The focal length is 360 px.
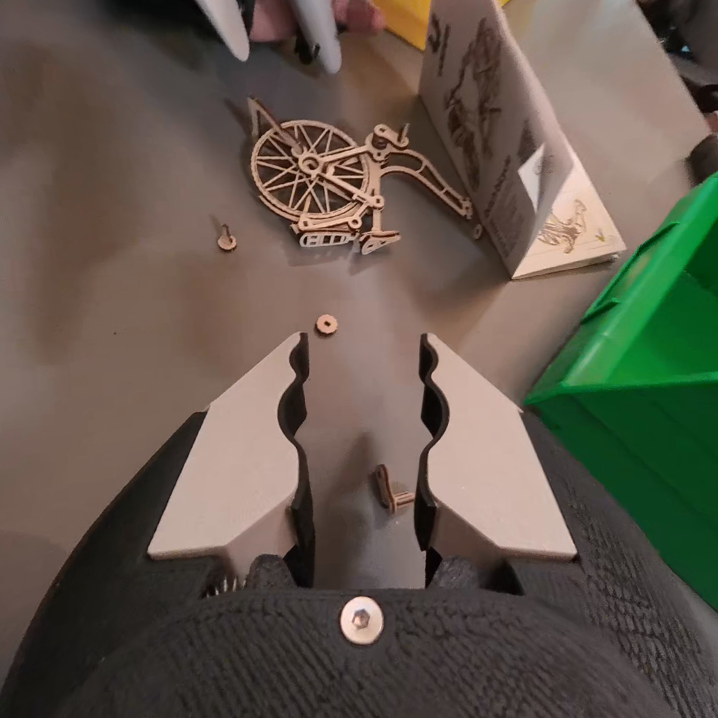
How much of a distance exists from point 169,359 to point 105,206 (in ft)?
0.306

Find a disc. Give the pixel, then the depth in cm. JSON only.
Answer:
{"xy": [226, 240], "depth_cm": 19.3}

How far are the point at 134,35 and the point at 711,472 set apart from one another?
37.8 centimetres

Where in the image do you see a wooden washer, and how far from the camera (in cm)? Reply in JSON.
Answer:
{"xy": [327, 324], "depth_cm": 19.0}

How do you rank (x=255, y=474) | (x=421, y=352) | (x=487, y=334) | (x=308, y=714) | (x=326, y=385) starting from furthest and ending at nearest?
(x=487, y=334) > (x=326, y=385) > (x=421, y=352) > (x=255, y=474) > (x=308, y=714)

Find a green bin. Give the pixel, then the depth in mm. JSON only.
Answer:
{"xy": [682, 404], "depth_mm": 104}

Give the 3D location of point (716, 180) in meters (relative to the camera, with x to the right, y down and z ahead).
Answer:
(0.211, -0.105, 0.213)

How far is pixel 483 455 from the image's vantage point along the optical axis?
8.0 cm

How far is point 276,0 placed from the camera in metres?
0.219

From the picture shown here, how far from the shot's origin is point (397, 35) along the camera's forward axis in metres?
0.296

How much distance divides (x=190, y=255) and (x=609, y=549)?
20.3 centimetres

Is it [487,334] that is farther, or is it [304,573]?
[487,334]

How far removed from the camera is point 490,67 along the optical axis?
0.610 feet

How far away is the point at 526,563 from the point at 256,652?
0.143 ft

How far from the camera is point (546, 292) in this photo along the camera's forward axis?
225 millimetres

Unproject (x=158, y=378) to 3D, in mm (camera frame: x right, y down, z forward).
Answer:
(-90, 9, 165)

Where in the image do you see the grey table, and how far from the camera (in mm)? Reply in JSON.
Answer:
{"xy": [73, 263], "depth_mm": 178}

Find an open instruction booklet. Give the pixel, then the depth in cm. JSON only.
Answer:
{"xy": [494, 146], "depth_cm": 20.1}

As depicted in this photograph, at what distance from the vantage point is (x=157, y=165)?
0.684ft

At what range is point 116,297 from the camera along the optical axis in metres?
0.176

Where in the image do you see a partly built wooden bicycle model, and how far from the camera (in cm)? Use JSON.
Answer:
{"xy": [326, 184], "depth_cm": 20.9}

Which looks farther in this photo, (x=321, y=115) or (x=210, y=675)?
(x=321, y=115)

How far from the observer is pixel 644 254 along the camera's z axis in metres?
0.199
